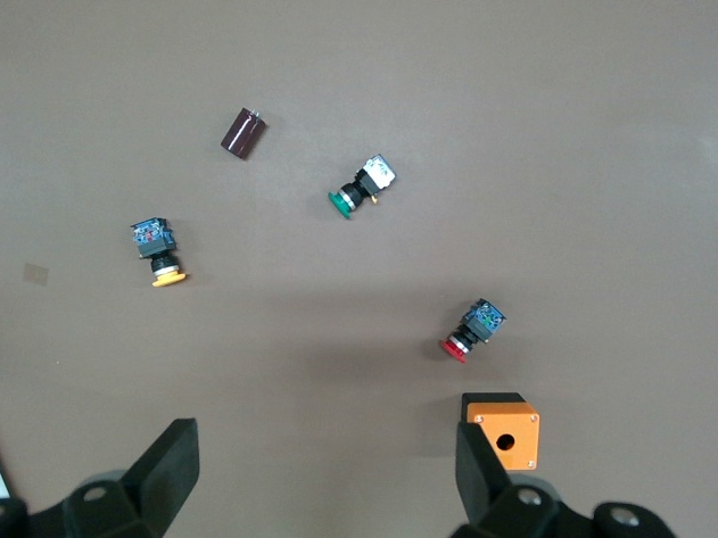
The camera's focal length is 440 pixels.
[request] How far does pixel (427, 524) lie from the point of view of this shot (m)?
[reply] 0.591
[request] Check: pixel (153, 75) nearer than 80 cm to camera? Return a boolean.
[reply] true
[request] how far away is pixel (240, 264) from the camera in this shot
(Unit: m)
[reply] 0.547
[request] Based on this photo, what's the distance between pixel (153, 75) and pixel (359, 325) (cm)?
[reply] 38.9
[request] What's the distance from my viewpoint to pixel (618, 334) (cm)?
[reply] 55.7
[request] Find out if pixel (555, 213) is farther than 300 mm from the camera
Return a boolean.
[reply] true
